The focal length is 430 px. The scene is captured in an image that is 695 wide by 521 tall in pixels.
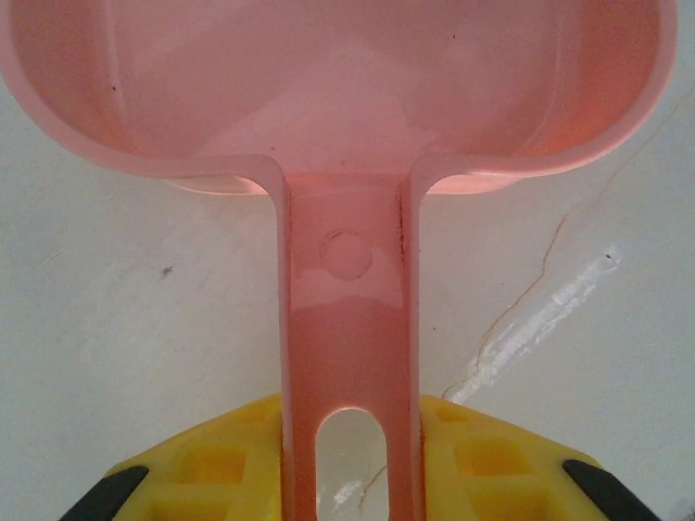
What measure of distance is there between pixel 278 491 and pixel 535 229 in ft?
0.296

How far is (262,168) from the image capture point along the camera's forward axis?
3.02 inches

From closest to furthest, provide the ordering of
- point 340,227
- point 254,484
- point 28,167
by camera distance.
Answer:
point 254,484 → point 340,227 → point 28,167

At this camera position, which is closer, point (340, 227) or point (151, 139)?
point (340, 227)

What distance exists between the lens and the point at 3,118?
0.110 meters

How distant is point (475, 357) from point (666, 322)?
54 mm

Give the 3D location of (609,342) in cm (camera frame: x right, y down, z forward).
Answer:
(7.2, 2.3, 11.6)

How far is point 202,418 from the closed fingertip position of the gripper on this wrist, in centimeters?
4.4

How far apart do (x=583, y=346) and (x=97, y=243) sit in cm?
13.3

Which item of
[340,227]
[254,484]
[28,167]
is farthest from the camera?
[28,167]

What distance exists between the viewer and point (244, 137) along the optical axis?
0.373ft

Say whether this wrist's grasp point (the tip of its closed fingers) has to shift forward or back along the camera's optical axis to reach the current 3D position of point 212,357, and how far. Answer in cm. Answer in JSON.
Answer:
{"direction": "forward", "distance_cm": 1.8}

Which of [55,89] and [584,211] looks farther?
[584,211]

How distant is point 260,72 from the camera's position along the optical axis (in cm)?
11.4

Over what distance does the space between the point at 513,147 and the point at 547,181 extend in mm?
13

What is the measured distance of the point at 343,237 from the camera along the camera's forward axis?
82 mm

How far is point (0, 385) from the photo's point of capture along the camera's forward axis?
110 mm

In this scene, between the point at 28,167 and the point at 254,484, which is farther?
the point at 28,167

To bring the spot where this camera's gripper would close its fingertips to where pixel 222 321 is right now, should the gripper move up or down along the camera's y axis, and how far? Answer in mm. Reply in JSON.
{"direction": "up", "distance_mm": 19}

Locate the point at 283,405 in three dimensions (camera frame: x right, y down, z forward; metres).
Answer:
(-0.011, 0.026, 0.076)

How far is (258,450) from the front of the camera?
0.231 feet

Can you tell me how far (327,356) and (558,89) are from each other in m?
0.097

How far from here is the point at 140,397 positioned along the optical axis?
111mm

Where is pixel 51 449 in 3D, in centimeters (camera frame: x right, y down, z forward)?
(-7.7, 5.0, 11.0)

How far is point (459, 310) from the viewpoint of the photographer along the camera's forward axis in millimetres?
114

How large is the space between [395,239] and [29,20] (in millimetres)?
87

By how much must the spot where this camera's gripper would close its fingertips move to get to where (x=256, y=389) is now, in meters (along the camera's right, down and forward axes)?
(-0.026, -0.001, 0.019)
